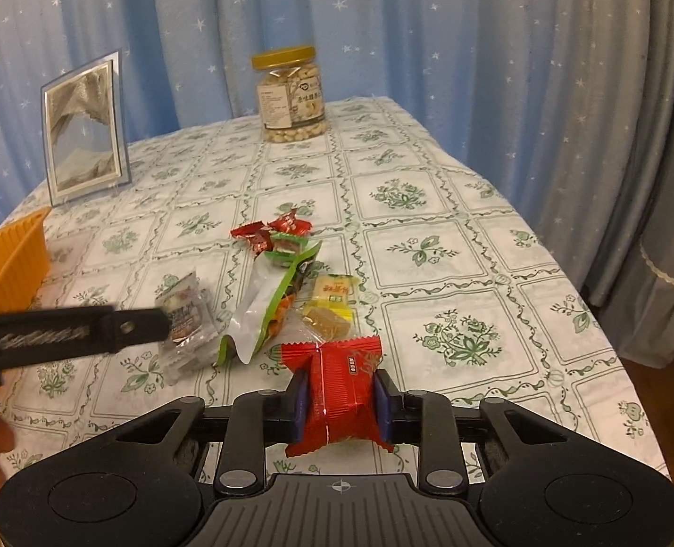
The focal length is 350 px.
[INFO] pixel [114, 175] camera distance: 433 mm.
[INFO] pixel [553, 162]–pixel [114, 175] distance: 1124 mm.
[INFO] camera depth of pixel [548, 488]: 46 mm.
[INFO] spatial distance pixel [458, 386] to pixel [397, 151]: 315 mm.
